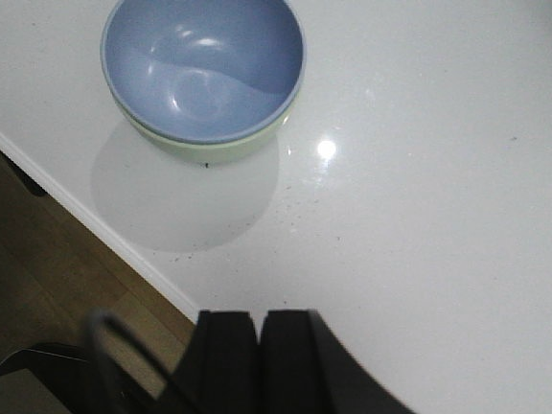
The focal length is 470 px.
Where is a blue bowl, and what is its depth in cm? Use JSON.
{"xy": [200, 71], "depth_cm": 37.0}
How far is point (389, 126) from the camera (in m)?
0.38
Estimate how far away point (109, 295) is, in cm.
101.9
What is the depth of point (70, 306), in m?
1.01
